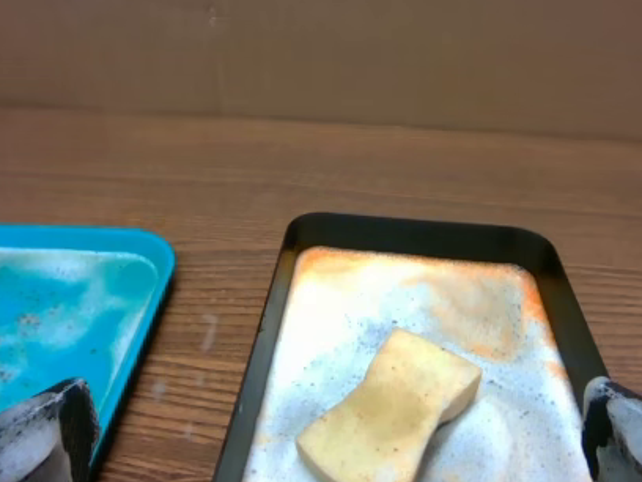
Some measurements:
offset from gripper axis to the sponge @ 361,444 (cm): 1.1 right, then 11.9 down
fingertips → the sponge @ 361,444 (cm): 15.5
